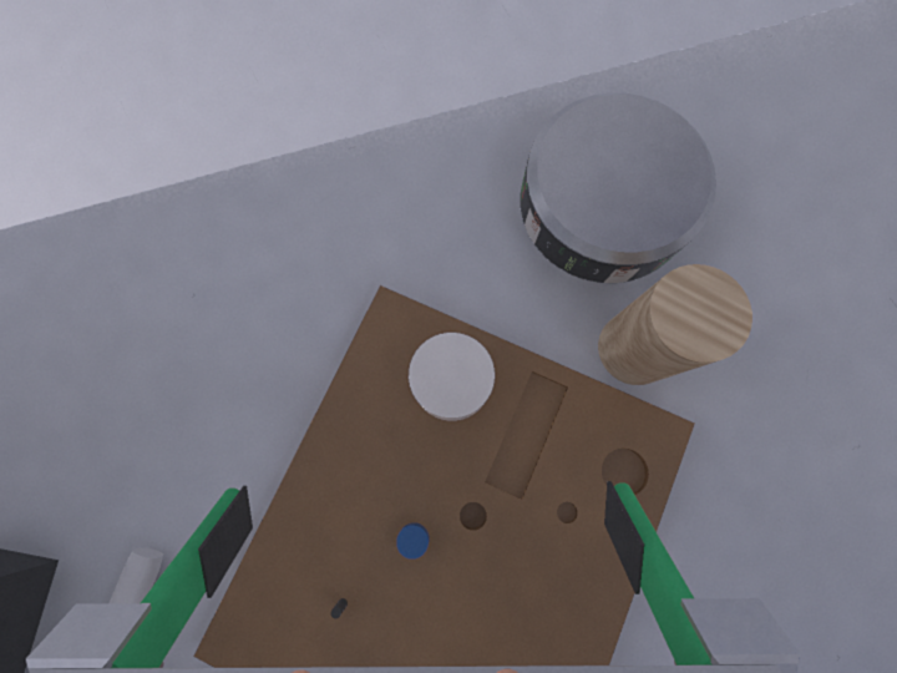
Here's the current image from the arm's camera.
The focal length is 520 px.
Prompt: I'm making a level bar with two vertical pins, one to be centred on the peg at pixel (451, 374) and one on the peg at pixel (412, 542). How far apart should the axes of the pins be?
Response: 7 centimetres

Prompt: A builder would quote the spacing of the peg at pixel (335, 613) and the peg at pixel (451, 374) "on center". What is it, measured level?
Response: 10 centimetres

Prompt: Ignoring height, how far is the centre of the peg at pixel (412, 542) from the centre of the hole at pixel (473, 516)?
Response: 3 centimetres

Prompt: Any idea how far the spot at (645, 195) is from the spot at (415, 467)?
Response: 16 centimetres

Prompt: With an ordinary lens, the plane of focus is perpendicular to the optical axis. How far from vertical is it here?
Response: 78 deg

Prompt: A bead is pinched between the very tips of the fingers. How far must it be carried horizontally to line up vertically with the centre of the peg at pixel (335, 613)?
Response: 6 centimetres

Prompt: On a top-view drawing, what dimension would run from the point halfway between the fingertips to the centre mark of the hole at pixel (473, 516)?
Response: 2 centimetres

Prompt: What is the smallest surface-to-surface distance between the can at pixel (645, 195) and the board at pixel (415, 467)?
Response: 4 centimetres

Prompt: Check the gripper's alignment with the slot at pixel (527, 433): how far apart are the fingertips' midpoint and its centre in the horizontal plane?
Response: 5 centimetres

